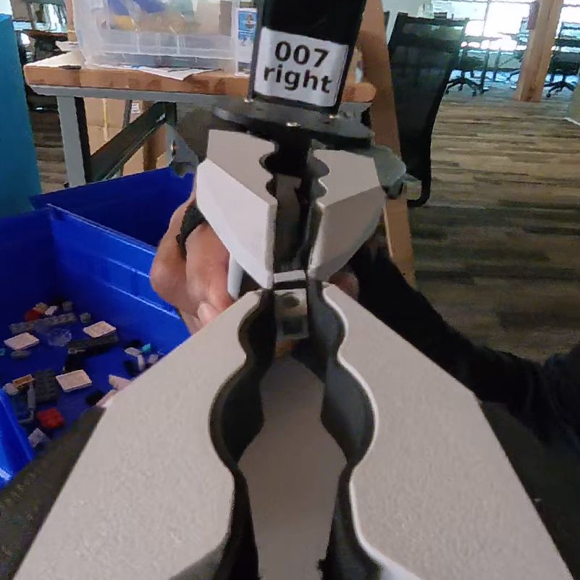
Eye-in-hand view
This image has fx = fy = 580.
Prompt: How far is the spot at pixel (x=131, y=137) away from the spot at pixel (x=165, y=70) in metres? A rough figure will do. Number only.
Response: 0.8

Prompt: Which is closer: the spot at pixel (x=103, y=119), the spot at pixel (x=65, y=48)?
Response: spot at pixel (x=65, y=48)

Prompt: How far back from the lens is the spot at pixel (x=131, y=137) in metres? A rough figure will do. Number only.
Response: 2.4

